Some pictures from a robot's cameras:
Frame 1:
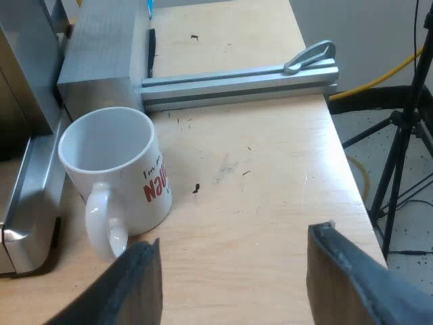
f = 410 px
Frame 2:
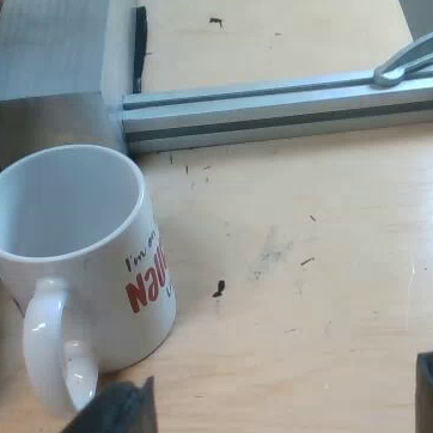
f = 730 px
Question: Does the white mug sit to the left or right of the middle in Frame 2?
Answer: left

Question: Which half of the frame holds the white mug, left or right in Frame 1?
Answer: left

